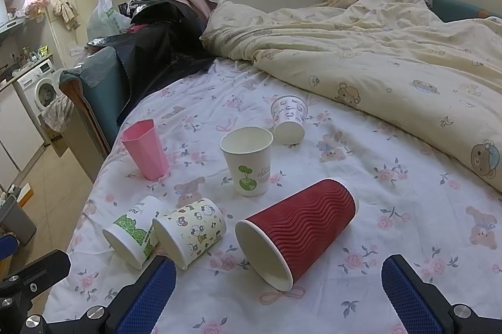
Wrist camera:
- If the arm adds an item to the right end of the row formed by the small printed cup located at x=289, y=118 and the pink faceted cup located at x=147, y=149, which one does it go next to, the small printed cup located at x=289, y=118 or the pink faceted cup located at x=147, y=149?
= the small printed cup
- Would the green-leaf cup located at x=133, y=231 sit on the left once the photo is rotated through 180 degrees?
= no
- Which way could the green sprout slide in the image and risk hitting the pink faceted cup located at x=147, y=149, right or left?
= left
